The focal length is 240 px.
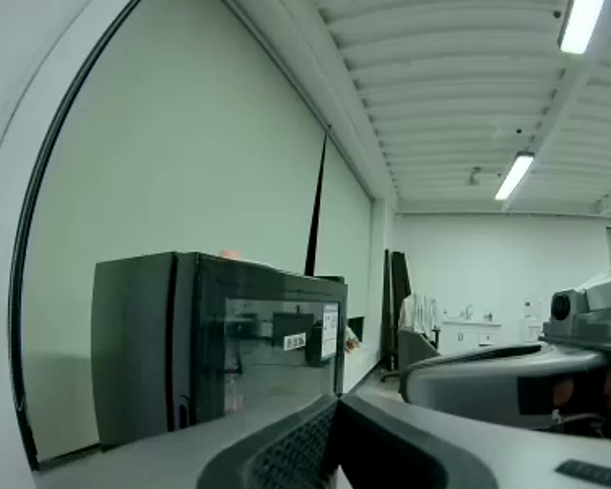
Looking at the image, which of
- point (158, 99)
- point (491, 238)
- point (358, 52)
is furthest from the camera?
point (491, 238)

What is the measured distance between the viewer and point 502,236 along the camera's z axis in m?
3.646

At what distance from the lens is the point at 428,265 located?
13.613 ft

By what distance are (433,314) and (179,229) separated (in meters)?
3.102

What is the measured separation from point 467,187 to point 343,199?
8.098ft

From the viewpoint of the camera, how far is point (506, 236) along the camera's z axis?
361.4 centimetres

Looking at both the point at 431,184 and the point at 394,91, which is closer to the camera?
the point at 394,91

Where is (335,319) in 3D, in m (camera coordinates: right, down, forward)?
(0.061, 0.155, 0.490)

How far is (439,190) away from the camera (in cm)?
392.2

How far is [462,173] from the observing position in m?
3.243

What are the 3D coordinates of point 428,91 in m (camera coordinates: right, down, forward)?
(1.124, -1.507, 2.021)

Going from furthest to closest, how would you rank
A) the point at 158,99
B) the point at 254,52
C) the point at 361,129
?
the point at 361,129, the point at 254,52, the point at 158,99

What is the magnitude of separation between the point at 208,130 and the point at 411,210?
13.578 ft

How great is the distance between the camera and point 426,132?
8.540 feet

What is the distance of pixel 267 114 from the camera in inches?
60.96

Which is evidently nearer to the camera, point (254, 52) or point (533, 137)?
point (254, 52)

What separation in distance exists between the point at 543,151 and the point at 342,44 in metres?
2.503

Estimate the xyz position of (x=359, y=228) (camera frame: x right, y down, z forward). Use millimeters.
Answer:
(740, -231, 3315)

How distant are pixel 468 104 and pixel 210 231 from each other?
262.0 centimetres

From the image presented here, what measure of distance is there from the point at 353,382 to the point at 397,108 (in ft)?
9.808

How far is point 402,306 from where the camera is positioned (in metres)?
3.250

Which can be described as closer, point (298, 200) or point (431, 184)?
point (298, 200)

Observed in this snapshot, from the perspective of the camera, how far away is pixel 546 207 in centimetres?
326.2
